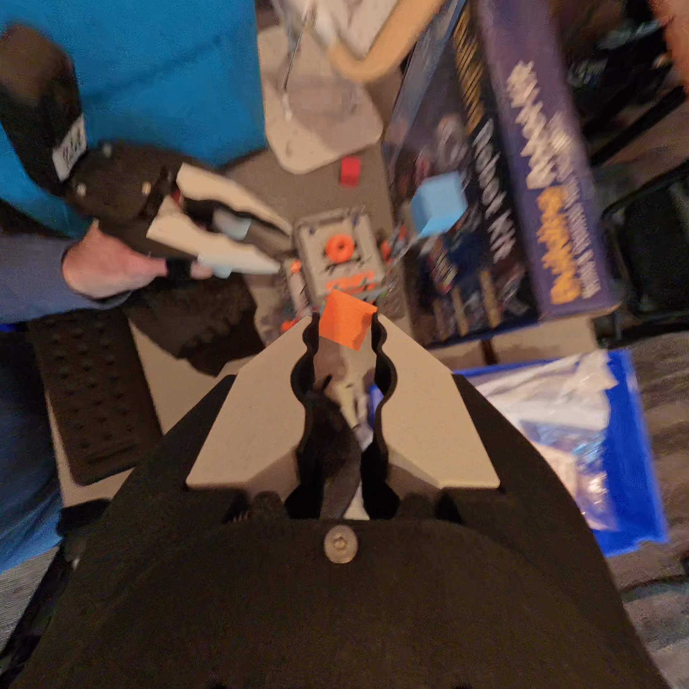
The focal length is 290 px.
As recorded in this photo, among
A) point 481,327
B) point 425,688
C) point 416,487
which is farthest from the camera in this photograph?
point 481,327

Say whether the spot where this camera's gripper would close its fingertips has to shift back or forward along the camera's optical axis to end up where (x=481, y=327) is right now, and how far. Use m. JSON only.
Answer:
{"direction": "forward", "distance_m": 0.107}

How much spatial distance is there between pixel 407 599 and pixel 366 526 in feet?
0.037

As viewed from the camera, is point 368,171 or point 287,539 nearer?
point 287,539

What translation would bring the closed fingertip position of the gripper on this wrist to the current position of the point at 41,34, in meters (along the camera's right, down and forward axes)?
(-0.161, -0.149, 0.000)

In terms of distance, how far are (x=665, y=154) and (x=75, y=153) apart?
2.855 m

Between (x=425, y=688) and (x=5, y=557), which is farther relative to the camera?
(x=5, y=557)

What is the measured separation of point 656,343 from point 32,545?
2517 millimetres

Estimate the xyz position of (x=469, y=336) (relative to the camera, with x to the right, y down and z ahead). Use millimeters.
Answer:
(122, -8, 281)

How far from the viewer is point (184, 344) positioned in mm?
367

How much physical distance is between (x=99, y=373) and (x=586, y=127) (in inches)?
100.48

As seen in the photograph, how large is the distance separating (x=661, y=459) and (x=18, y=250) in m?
2.500

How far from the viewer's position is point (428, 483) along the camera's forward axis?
64 millimetres

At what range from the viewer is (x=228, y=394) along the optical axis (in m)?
0.085

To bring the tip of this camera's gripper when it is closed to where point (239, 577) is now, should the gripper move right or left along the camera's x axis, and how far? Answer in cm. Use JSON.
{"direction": "left", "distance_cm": 1.7}

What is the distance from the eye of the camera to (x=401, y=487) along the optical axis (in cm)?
7.2

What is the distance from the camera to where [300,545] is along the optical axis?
0.049 metres

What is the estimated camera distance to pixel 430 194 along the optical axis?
0.194 metres

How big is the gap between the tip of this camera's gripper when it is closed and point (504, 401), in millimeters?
247

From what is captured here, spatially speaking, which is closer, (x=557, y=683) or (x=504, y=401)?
(x=557, y=683)

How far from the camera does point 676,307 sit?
1.043 m

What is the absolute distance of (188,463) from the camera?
2.60 inches

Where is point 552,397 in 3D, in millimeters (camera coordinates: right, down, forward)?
(225, 57, 312)

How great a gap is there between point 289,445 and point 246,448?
10 millimetres

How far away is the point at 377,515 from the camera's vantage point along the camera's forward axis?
0.343m

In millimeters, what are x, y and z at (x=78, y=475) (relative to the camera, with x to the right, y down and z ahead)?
(-311, 153, 338)

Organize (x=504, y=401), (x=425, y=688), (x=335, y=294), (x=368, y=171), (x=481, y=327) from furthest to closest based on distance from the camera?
(x=368, y=171)
(x=504, y=401)
(x=481, y=327)
(x=335, y=294)
(x=425, y=688)
